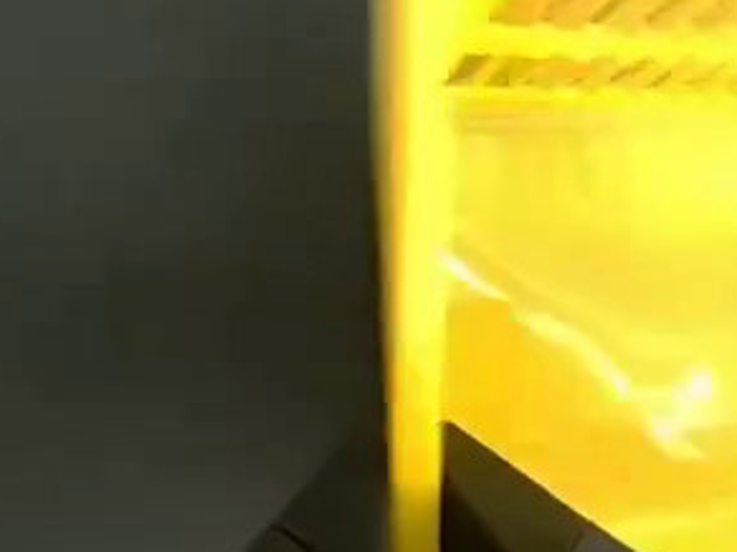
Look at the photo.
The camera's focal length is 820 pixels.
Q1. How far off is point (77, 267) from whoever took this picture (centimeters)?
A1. 15.6

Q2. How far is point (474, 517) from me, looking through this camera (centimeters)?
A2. 7.8

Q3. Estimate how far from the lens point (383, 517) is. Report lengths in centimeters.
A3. 7.7

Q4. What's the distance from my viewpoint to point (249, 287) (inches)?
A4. 6.1

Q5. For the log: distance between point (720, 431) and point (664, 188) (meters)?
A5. 0.047

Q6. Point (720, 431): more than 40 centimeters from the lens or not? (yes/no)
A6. no

